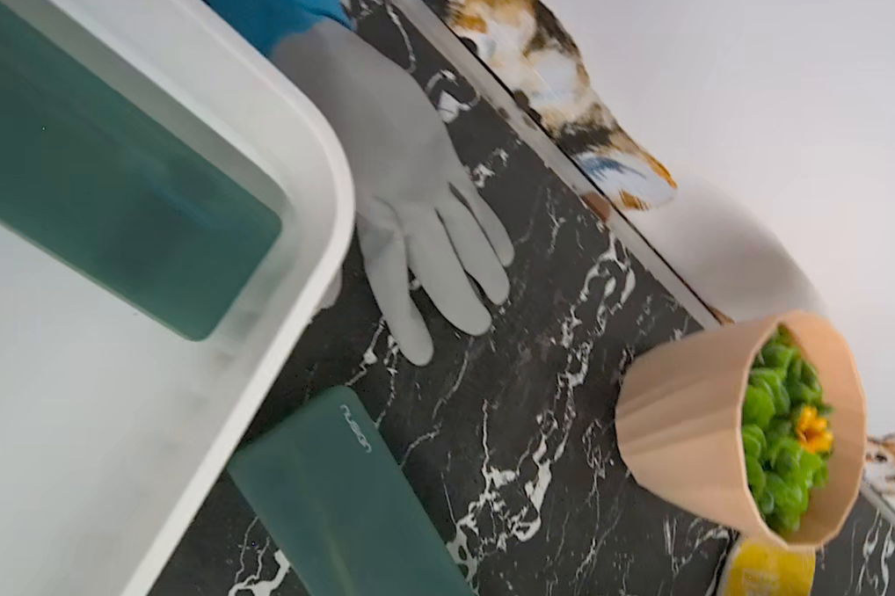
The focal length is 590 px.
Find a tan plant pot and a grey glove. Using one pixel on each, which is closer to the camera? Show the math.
Tan plant pot: at (685, 380), depth ≈ 36.9 cm
Grey glove: at (427, 226), depth ≈ 33.1 cm
Depths: 33.1 < 36.9
Closer: grey glove
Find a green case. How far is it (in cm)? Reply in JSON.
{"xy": [322, 483], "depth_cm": 29.4}
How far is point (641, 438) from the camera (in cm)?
39.9
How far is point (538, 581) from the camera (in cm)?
39.0
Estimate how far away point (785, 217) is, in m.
0.41
